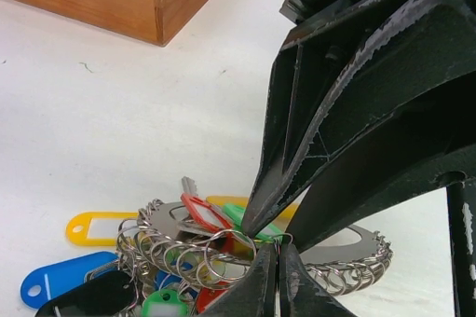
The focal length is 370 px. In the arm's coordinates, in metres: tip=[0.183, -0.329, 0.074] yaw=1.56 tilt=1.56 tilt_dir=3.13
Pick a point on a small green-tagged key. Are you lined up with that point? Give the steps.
Small green-tagged key: at (163, 303)
Going straight down, the gripper lands at: (262, 312)
Gap right in the picture ≈ -0.049 m
Gap up in the picture ≈ -0.007 m (measured parallel to the ground, though from here the point appears above the landing spot)
Picture right, in the arm's axes = (cos(yaw), sin(yaw)) = (cos(1.56), sin(1.56)) = (0.011, 1.000)
Picture up, in the arm's axes = (-sin(yaw), cos(yaw)) = (-1.000, 0.011)
Move = gap right * picture right + gap up * picture up = -0.049 * (0.011, 1.000) + (-0.007) * (-1.000, 0.011) = (0.006, -0.049) m
New position = tip + move = (0.183, -0.329) + (0.006, -0.049) = (0.189, -0.378) m
Length of the move = sqrt(0.006^2 + (-0.049)^2) = 0.049 m
Lined up (within 0.02 m)? 0.049 >= 0.02, so no
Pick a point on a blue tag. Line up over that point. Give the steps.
Blue tag: at (46, 283)
Going straight down, the gripper lands at: (262, 312)
Gap right in the picture ≈ -0.111 m
Gap up in the picture ≈ 0.006 m
Picture right, in the arm's axes = (cos(yaw), sin(yaw)) = (cos(1.56), sin(1.56)) = (0.011, 1.000)
Picture up, in the arm's axes = (-sin(yaw), cos(yaw)) = (-1.000, 0.011)
Move = gap right * picture right + gap up * picture up = -0.111 * (0.011, 1.000) + 0.006 * (-1.000, 0.011) = (-0.007, -0.111) m
New position = tip + move = (0.183, -0.329) + (-0.007, -0.111) = (0.176, -0.440) m
Length of the move = sqrt((-0.007)^2 + (-0.111)^2) = 0.111 m
Lined up to begin with (within 0.02 m)? 0.111 >= 0.02, so no
